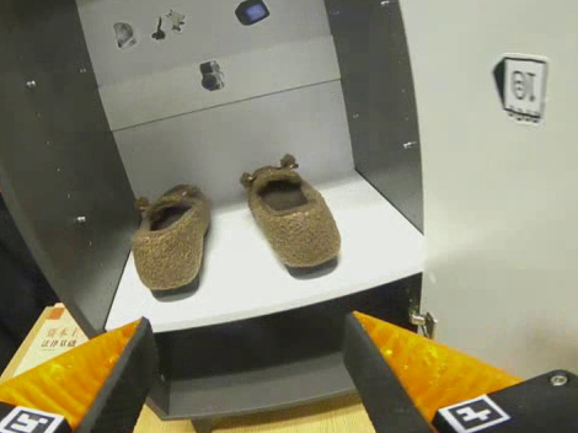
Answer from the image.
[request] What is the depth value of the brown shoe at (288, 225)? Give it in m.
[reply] About 0.38 m.
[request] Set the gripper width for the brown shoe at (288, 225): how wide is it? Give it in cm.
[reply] Close to 7 cm.
